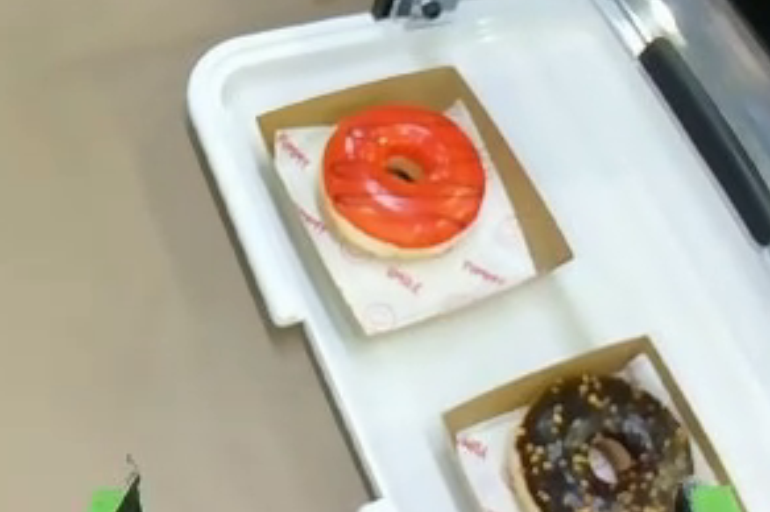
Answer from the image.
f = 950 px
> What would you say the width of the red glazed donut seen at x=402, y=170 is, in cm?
About 8.7 cm.
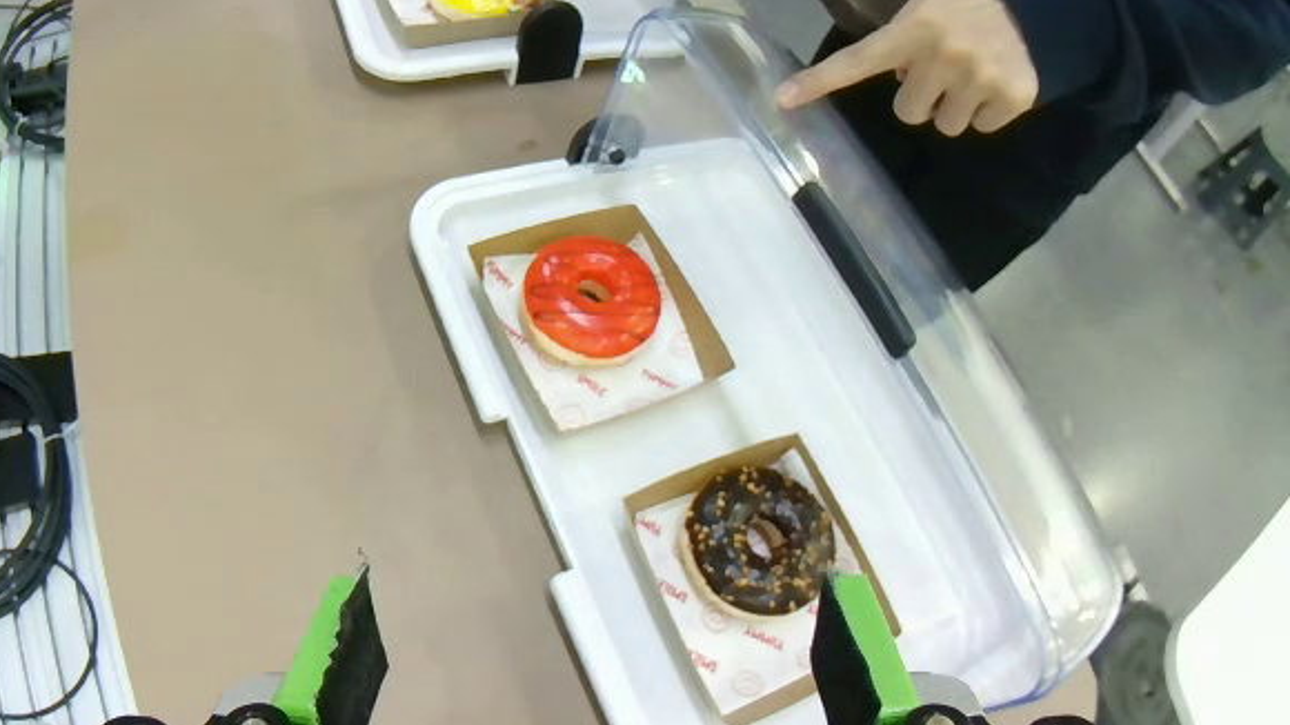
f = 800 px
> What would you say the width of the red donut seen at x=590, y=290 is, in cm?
About 8.7 cm.
